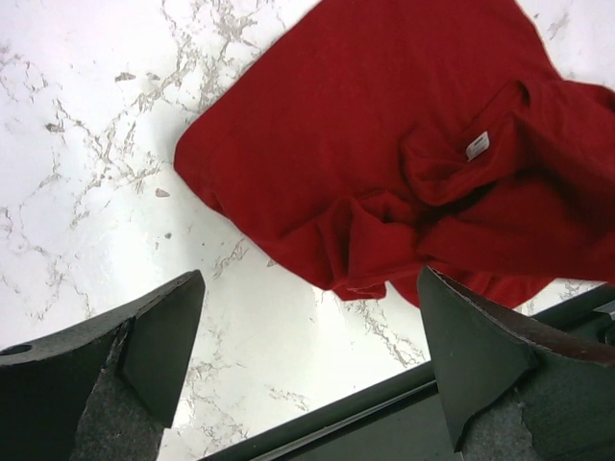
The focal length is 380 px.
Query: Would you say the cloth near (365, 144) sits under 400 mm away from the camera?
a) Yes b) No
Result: a
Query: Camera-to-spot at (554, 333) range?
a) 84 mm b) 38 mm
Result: a
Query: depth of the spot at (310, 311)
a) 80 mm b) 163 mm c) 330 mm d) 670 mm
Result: c
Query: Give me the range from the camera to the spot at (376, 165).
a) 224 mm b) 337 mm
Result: b
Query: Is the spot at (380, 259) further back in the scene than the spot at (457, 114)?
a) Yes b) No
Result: b
